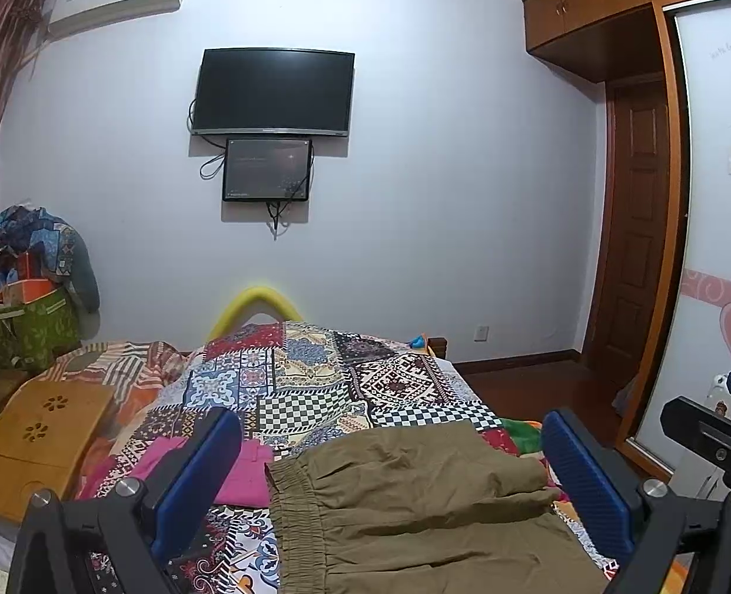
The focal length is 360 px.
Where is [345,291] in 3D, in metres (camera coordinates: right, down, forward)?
(-0.102, -0.030, 1.820)

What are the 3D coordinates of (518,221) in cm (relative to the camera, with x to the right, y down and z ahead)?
(89.7, -45.1, 196.7)

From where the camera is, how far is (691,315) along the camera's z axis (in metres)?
0.93

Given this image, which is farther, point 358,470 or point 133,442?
point 133,442

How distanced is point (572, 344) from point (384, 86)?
2151 millimetres

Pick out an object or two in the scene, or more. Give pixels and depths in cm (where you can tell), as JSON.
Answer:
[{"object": "light wooden lap desk", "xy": [37, 447]}, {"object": "bright pink garment", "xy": [240, 473]}, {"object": "olive-brown cotton pants", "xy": [419, 541], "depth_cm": 36.5}]

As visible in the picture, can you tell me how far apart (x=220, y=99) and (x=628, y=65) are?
226.7 cm

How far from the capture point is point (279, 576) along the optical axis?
31.2 cm

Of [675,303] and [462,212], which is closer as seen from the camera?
[675,303]

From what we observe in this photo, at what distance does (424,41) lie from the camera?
5.129 feet

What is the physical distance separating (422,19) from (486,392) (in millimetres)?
2118

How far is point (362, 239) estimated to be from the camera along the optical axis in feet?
5.82

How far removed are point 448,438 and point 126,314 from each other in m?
1.68

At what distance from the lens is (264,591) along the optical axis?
28.5cm

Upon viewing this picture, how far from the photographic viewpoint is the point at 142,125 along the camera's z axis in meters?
1.35

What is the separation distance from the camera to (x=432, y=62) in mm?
1606

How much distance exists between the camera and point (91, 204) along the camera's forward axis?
1.37 m

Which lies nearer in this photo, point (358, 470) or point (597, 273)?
point (358, 470)
